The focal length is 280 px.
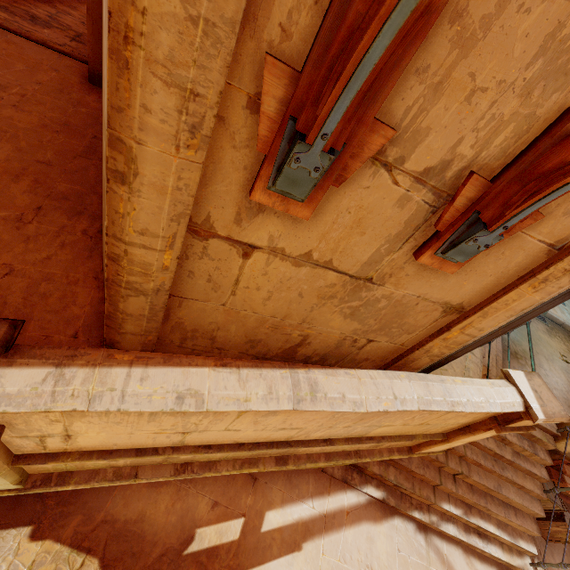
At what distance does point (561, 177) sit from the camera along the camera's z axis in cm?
119

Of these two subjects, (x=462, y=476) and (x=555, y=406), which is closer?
(x=555, y=406)

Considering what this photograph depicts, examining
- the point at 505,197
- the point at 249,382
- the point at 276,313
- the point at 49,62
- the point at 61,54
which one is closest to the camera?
the point at 505,197

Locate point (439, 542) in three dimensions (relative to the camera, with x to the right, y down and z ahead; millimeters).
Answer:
(2821, 4707, 5203)

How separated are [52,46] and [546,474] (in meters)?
13.5

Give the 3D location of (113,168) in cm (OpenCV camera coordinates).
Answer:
(-69, -47, 116)

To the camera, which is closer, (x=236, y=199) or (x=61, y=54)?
(x=236, y=199)

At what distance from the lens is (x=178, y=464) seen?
294 cm

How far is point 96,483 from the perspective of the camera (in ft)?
8.53

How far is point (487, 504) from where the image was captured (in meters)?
5.57

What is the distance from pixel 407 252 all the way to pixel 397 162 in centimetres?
60

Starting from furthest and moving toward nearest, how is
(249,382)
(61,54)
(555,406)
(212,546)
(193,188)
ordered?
(61,54) → (212,546) → (555,406) → (249,382) → (193,188)

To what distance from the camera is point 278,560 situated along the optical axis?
3828 mm

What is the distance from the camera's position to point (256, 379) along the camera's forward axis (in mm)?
1921

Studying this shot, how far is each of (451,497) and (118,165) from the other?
24.4 feet

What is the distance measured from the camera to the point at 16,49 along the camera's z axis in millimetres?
5168

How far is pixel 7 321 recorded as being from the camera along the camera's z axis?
4.87ft

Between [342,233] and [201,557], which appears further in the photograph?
[201,557]

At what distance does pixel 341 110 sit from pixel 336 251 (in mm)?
826

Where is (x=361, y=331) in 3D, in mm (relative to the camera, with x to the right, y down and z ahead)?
(636, 391, 2381)

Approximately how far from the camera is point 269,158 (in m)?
1.18

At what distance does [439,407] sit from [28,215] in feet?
15.5

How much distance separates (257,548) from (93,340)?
3443mm
